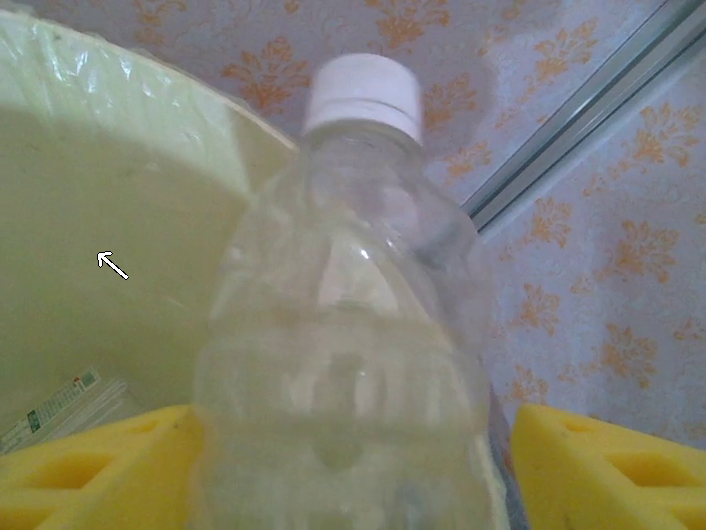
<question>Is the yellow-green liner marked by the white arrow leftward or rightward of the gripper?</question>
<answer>Left.</answer>
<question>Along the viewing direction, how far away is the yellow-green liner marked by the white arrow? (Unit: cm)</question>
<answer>Roughly 21 centimetres.</answer>
